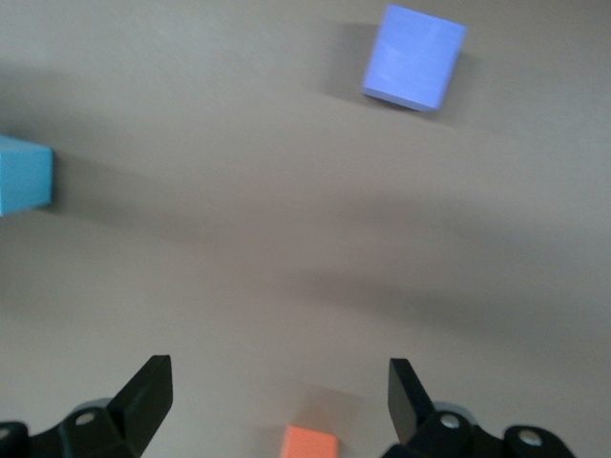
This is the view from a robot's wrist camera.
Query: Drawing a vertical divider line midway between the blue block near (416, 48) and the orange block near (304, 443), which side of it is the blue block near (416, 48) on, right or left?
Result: right
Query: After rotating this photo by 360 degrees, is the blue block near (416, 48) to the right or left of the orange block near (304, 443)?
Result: right
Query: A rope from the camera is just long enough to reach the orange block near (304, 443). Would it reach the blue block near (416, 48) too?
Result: yes
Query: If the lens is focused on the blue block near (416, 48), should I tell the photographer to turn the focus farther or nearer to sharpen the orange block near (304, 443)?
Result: farther
